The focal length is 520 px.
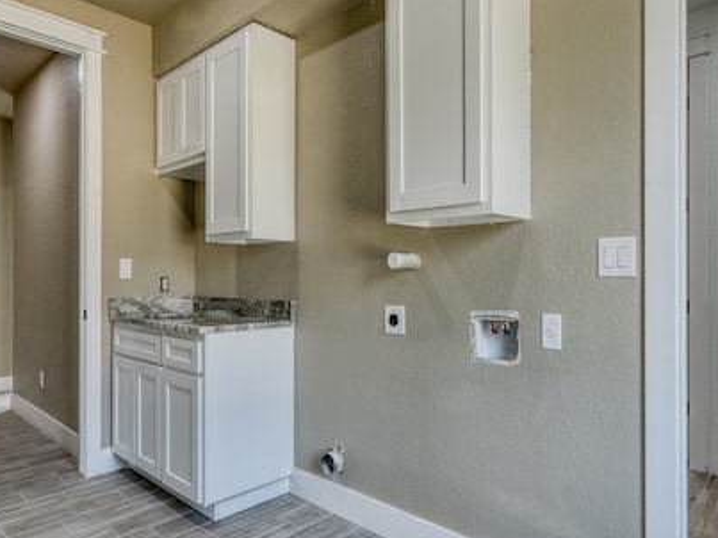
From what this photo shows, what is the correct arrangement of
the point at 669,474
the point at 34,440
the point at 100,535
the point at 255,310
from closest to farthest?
the point at 669,474 → the point at 100,535 → the point at 255,310 → the point at 34,440

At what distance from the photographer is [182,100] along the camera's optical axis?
3.05 meters

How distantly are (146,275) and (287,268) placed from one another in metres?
1.04

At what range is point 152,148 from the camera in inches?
130

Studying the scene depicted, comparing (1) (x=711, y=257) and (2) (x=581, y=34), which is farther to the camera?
(1) (x=711, y=257)

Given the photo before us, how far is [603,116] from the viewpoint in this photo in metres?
1.71

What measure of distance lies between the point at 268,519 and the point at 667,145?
2.27m

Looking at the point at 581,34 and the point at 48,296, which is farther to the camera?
the point at 48,296

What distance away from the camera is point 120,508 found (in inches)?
102

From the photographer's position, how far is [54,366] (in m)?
3.63

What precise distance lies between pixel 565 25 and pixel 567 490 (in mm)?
1583

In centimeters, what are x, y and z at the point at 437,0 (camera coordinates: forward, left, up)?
(181, -27, 94)

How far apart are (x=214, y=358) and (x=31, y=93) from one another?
3043mm

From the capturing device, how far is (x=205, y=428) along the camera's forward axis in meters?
2.37

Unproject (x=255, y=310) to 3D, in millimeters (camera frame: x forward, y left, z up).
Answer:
(2973, 596, -238)

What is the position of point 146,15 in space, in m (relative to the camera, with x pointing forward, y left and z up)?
(3.16, 1.31, 1.57)

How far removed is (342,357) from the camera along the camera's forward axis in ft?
8.31

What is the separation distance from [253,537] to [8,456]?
2.01 meters

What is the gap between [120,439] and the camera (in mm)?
2974

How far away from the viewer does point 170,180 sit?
3375 millimetres

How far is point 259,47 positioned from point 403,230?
1232mm

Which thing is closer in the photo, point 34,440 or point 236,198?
point 236,198

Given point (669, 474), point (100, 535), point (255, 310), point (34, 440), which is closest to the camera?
point (669, 474)
